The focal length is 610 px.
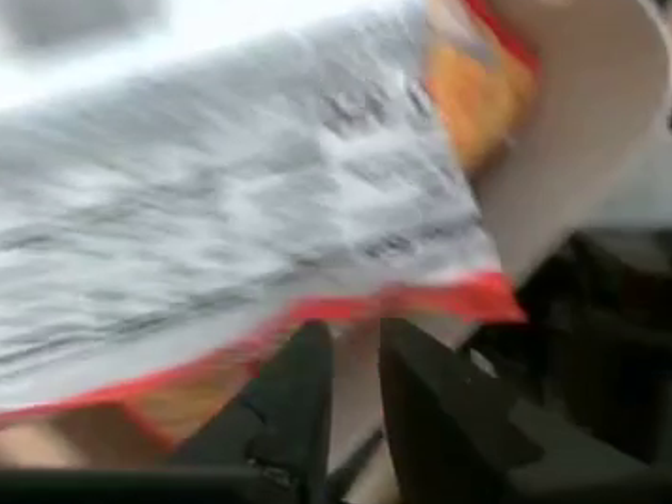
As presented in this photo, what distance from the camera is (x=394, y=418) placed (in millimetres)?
94

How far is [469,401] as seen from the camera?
74 millimetres

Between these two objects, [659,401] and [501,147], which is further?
[501,147]

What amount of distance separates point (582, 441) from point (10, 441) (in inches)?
7.75

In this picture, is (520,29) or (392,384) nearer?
(392,384)

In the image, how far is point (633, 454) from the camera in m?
0.106

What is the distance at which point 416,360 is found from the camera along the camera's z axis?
87mm

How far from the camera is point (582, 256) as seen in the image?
6.01 inches

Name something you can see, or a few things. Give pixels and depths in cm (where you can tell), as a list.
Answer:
- red-and-white noodle packet (159, 141)
- pale tray (573, 66): 18.2 cm

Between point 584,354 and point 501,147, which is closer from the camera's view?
point 584,354

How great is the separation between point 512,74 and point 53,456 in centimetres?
20.0

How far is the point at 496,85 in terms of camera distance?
0.195 metres

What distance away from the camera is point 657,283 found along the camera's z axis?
0.391 feet

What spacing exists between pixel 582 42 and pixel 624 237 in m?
0.056

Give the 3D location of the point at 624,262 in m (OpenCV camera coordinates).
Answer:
(0.063, 0.002, 0.137)

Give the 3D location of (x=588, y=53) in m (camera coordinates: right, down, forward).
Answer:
(0.071, -0.056, 0.175)

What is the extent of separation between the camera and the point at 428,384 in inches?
3.14

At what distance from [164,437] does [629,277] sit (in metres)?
0.150
